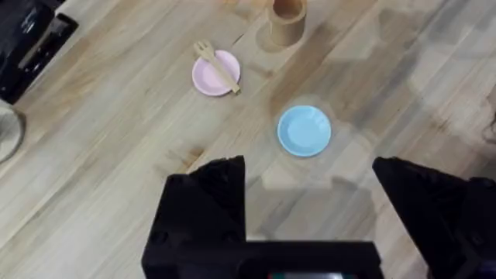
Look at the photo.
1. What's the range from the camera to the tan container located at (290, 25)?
about 0.42 metres
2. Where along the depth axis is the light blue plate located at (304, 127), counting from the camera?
about 0.43 metres
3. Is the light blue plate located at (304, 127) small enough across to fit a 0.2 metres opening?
yes
